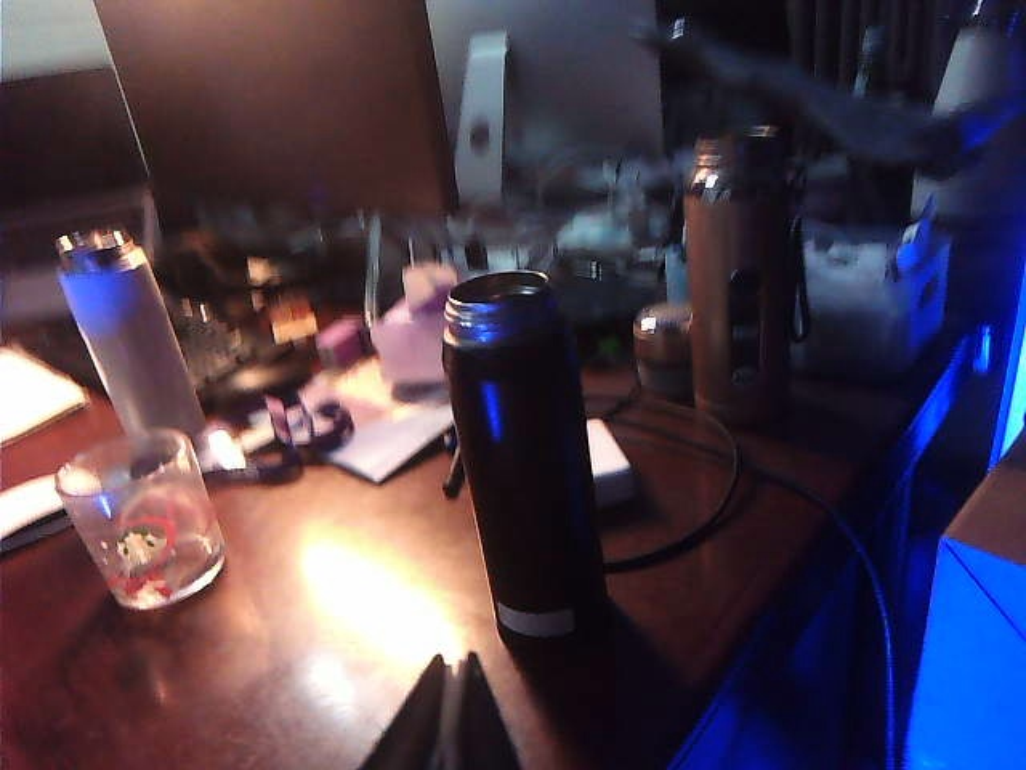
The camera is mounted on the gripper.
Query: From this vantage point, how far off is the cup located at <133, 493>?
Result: 449mm.
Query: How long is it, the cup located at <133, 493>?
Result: Maybe 117mm.
